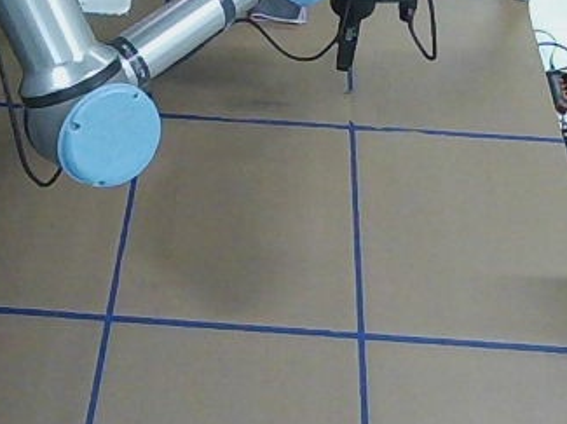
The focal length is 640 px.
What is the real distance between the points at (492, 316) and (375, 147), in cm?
35.6
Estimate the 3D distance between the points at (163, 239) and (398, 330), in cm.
41.0
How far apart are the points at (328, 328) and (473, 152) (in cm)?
45.0
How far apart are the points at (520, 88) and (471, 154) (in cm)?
20.6
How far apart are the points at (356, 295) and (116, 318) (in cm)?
38.8
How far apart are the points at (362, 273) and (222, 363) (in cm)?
27.2
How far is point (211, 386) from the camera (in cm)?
96.2
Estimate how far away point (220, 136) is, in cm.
122.3
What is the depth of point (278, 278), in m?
1.060
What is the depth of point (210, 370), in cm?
97.5
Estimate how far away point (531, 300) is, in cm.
103.9
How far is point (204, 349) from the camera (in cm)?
99.3
